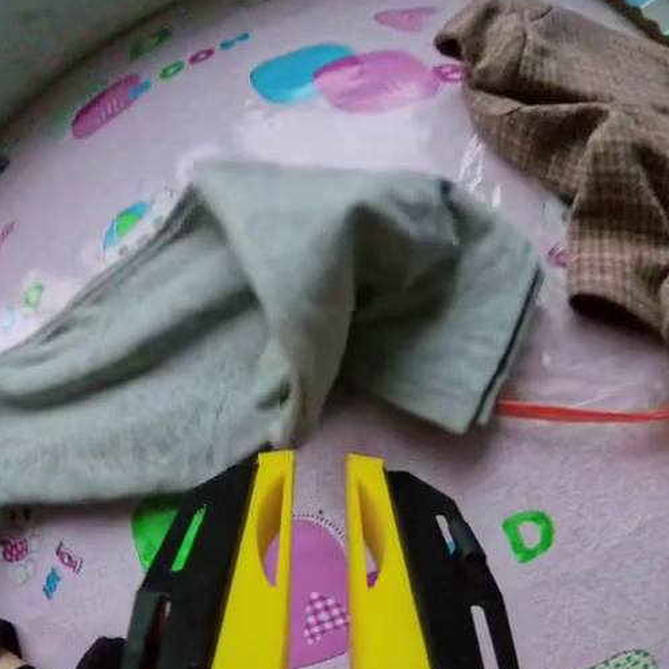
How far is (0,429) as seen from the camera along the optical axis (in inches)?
13.42

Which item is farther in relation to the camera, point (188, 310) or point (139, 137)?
point (139, 137)

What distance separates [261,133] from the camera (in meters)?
0.459

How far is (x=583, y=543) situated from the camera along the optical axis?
255mm

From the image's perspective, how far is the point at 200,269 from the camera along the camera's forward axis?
390 millimetres

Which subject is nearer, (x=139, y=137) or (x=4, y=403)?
(x=4, y=403)

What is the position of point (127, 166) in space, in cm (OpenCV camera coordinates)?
(-28.8, -26.0, 49.2)

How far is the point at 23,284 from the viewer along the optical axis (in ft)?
1.536

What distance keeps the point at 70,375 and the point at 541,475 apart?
483mm

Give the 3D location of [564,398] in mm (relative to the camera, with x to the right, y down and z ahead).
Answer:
(207, 45, 302)

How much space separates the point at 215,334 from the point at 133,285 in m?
0.142

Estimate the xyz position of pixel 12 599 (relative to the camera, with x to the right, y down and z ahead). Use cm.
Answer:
(-45.3, 32.0, 30.9)

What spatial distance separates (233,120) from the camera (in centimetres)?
47.8

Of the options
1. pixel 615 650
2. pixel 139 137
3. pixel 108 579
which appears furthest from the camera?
pixel 139 137

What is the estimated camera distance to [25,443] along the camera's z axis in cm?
33.2

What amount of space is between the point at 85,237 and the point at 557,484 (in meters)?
0.627

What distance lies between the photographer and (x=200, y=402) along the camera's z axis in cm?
34.1

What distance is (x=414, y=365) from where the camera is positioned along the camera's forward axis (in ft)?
0.988

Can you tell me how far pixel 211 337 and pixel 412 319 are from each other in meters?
0.192

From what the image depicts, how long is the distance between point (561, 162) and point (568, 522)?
0.349m

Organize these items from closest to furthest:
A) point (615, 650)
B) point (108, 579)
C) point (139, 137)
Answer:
point (615, 650)
point (108, 579)
point (139, 137)

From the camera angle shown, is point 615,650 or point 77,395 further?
point 77,395

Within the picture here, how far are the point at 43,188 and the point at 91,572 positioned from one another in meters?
0.616
